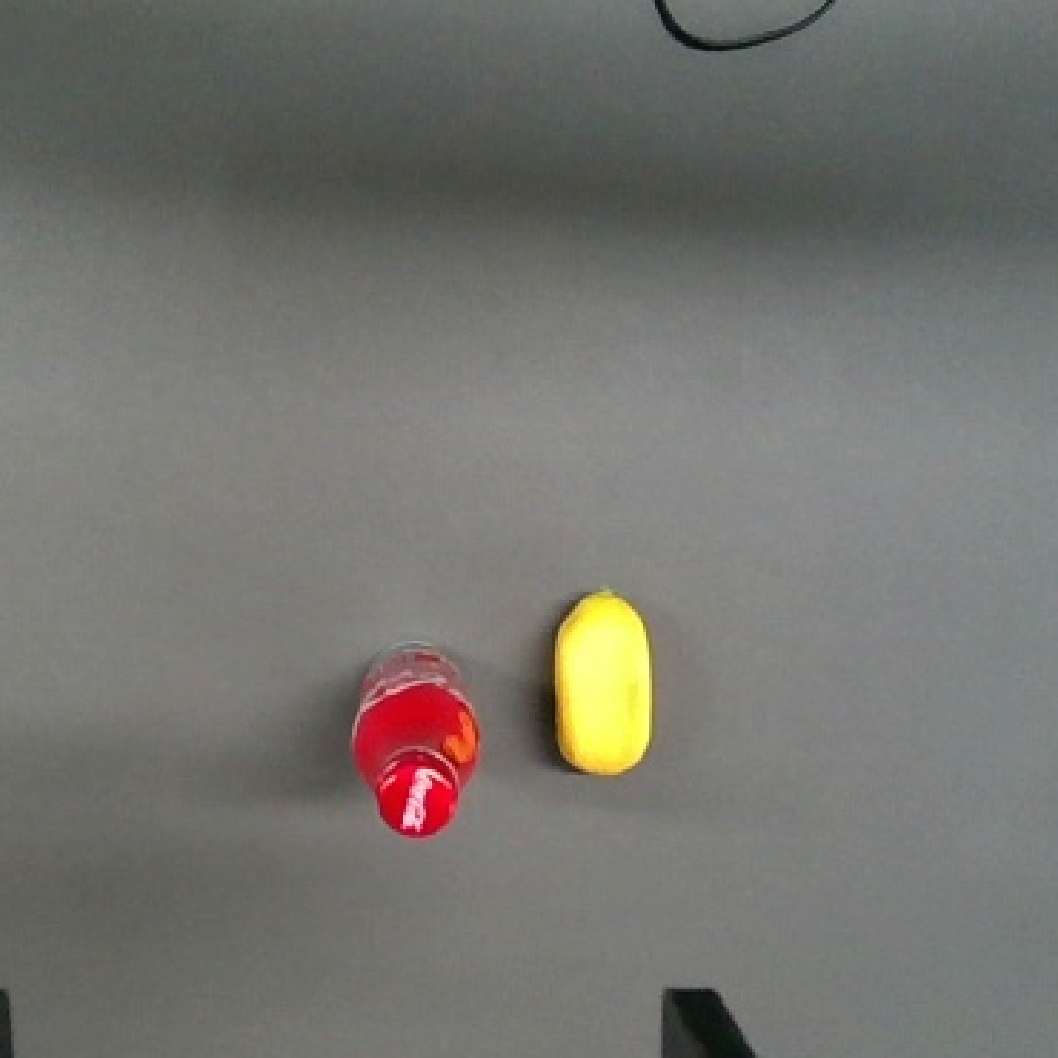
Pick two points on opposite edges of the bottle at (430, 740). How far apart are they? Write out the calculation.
Physical size ~ 4.9 cm
Edge pixels: (353, 740), (478, 740)
Size in the image = 478 - 353 = 125 px
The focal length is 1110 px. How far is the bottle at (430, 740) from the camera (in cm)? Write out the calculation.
Distance from the camera = focal length * physical size / size in the image = 1110 * 4.9 / 125 = 43.5 cm
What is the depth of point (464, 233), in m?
0.527
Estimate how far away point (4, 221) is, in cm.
52.7
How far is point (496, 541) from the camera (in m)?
0.548
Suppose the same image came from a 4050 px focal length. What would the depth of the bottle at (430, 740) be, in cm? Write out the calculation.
Distance from the camera = focal length * physical size / size in the image = 4050 * 4.9 / 125 = 158.8 cm
